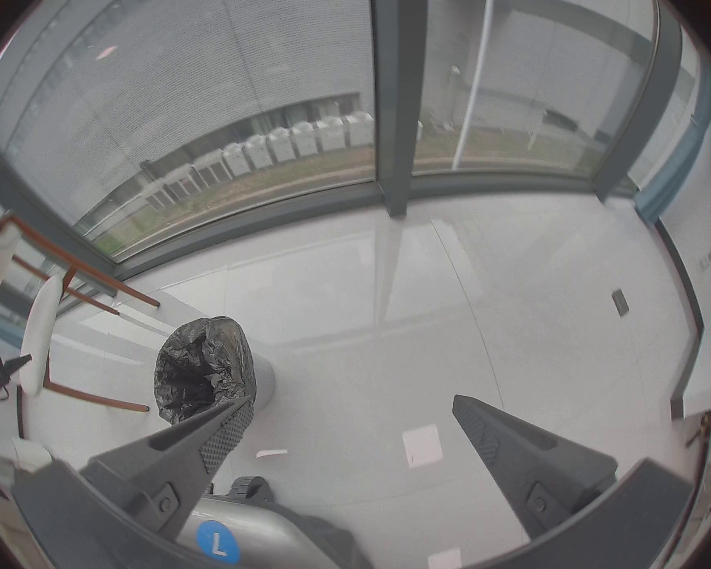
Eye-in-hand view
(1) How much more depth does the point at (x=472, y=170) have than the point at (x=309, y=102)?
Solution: 28.8 cm.
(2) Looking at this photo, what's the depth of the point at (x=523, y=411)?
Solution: 44.1 cm.
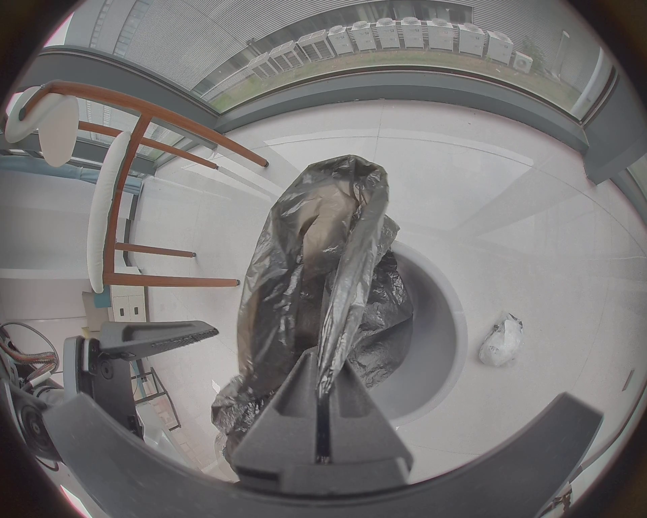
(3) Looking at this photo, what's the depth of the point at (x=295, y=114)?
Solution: 48.1 cm.
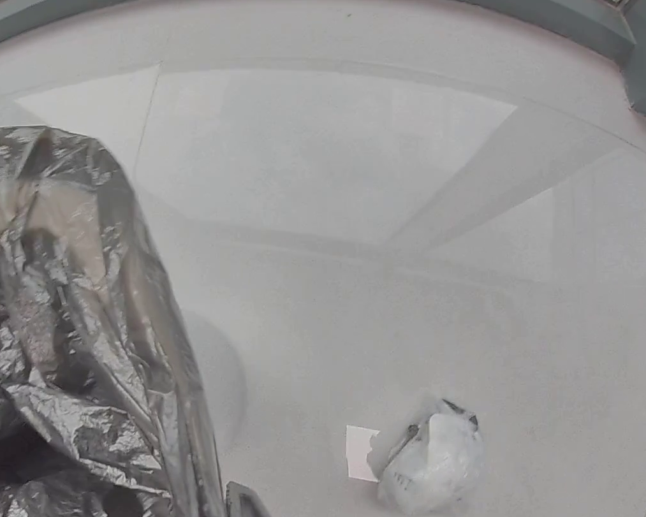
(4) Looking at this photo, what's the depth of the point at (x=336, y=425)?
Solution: 30.1 cm.
